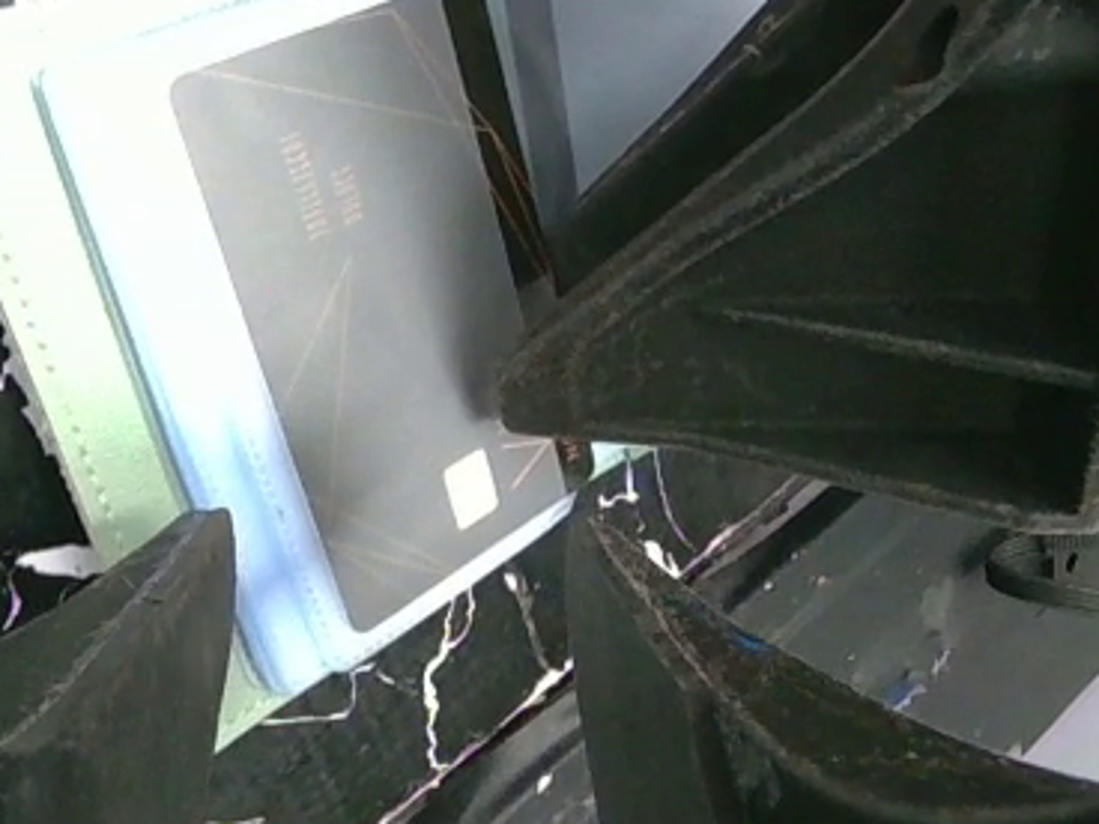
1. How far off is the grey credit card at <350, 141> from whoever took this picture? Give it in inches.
6.6 in or so.
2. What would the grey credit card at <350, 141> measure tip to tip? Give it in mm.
87 mm or so.
